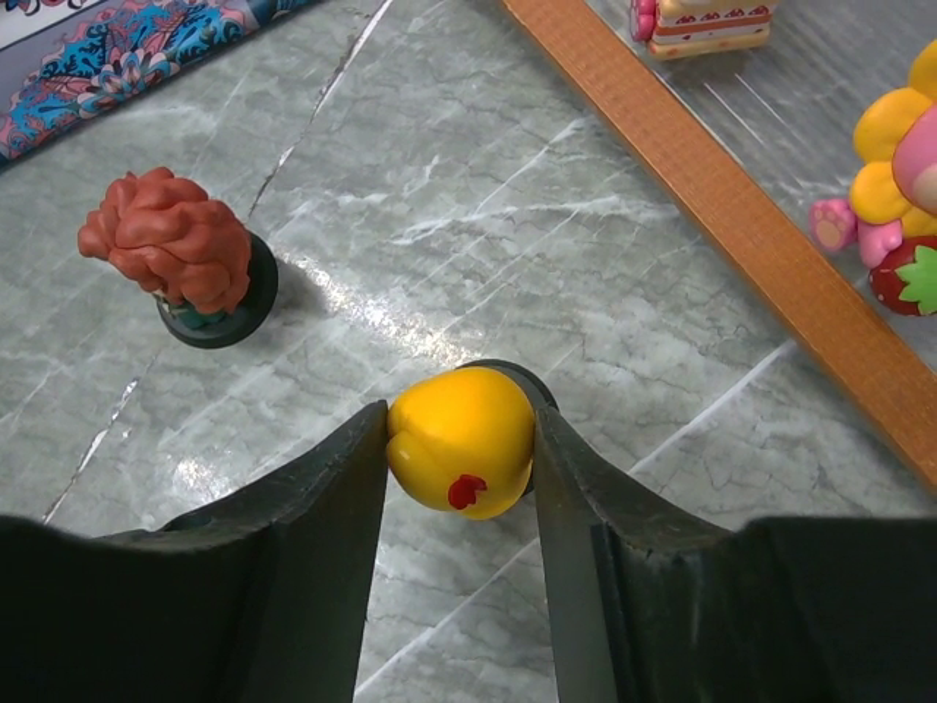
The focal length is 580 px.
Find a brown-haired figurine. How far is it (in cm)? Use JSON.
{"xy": [157, 227], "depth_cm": 15.7}
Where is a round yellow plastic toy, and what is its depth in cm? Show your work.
Location: (460, 450)
Edges: (457, 512), (464, 367)
Size in the image = sqrt((464 - 457)**2 + (512 - 367)**2) = 145 px
Actual size ~ 3.5 cm
Distance = focal length * actual size / size in the image = 580 * 3.5 / 145 = 14.0 cm
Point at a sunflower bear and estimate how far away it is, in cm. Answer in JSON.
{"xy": [889, 208], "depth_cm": 14.3}
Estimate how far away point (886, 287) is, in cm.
14.7
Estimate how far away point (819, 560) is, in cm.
3.2
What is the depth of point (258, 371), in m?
0.203
